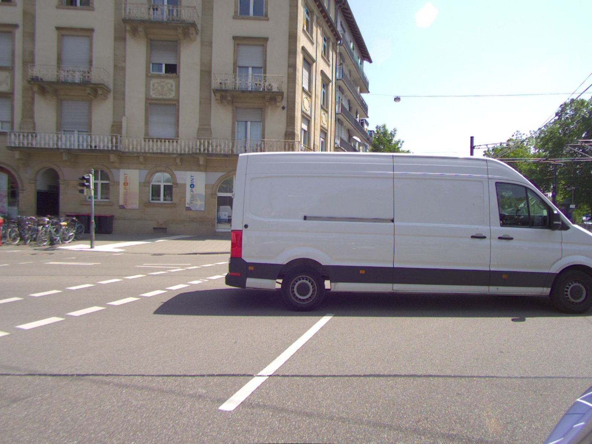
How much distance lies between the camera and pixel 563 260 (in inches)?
234

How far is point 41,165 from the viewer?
21.0 metres

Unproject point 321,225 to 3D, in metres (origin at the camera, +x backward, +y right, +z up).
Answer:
(-5.93, 0.42, -0.06)

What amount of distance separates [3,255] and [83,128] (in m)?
10.9

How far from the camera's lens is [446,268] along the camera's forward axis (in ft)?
19.4

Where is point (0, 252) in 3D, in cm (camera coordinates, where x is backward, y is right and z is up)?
(-1401, -1133, -112)

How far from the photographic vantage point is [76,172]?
21081 mm

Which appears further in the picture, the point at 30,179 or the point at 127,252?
the point at 30,179

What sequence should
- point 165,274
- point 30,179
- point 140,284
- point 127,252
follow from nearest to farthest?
point 140,284, point 165,274, point 127,252, point 30,179

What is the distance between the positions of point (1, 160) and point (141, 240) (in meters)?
10.2

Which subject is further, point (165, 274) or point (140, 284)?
point (165, 274)

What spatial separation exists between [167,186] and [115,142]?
6.15 m

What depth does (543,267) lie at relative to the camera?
5.98 m

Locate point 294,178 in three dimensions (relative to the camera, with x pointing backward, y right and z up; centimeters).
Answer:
(-602, -2, 68)

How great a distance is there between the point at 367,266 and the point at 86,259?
1061 centimetres

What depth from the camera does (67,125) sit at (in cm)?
2125

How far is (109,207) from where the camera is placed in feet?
69.7

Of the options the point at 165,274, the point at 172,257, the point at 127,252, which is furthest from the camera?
the point at 127,252

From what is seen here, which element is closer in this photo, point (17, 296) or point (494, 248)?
point (494, 248)

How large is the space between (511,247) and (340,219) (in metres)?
2.81

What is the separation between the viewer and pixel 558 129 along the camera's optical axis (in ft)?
213

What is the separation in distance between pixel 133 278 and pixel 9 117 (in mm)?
19222

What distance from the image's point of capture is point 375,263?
5.92 meters
